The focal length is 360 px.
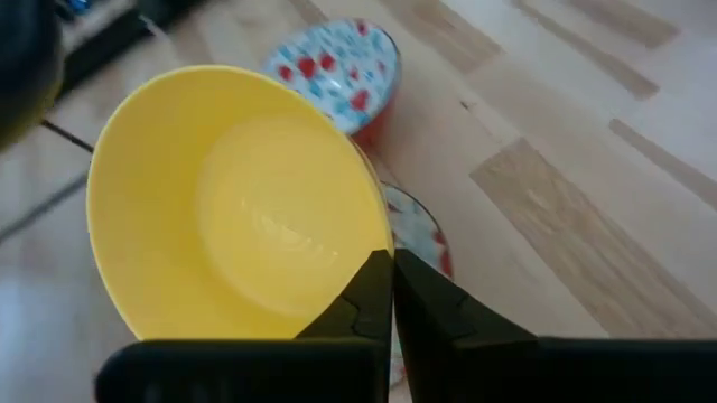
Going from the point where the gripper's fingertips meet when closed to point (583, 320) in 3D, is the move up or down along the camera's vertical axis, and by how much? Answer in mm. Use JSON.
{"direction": "down", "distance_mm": 44}

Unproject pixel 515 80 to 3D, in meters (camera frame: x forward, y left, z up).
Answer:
(0.275, -0.118, 0.095)

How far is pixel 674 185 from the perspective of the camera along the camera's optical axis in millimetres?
209

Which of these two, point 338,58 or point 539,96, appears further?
point 338,58

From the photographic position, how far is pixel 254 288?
16.0cm

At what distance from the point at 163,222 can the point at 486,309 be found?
0.137 meters

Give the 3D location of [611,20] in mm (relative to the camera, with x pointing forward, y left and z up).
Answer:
(269, -187, 138)

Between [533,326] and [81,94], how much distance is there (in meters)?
0.604

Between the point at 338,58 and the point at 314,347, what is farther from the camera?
the point at 338,58

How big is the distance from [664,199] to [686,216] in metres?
0.013

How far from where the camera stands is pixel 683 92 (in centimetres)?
23.0

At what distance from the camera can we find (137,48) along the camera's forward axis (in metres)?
0.495

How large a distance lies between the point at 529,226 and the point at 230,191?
17.8cm

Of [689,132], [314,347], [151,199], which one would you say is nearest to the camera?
[314,347]

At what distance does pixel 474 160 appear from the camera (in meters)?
0.258

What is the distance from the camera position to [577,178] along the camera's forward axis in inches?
9.03

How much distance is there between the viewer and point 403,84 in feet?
1.015

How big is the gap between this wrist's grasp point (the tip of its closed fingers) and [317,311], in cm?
5.4

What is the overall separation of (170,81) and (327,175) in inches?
2.43

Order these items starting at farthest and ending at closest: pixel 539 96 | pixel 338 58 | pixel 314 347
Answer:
pixel 338 58
pixel 539 96
pixel 314 347

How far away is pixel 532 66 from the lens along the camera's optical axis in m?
0.275

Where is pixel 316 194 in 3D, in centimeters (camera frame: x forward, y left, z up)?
(14.4, 1.8, 0.4)

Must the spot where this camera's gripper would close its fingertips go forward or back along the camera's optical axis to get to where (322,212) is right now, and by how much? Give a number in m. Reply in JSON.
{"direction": "forward", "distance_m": 0.035}

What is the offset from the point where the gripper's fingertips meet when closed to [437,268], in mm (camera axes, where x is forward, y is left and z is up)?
(78, -29, -14)

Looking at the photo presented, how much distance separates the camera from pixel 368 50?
0.286 meters

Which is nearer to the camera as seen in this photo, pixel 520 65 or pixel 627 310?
pixel 627 310

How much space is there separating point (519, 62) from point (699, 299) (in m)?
0.193
